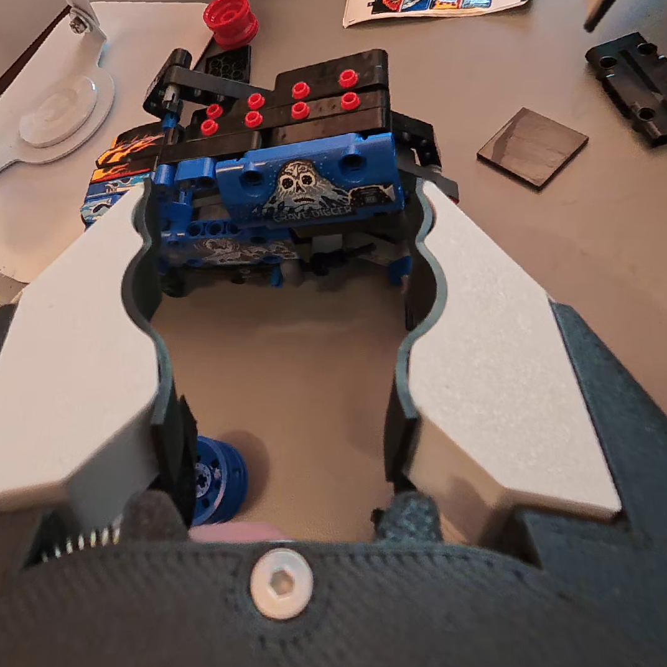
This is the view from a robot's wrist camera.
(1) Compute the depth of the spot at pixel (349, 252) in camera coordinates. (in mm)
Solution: 187 mm
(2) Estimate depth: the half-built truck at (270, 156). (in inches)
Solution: 5.6 in
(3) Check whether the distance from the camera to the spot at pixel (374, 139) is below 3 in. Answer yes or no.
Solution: no
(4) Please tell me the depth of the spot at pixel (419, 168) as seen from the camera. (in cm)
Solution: 16.0 cm
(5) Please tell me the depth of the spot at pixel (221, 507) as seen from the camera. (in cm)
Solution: 19.6 cm
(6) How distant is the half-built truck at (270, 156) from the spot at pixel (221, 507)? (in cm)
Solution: 12.8 cm
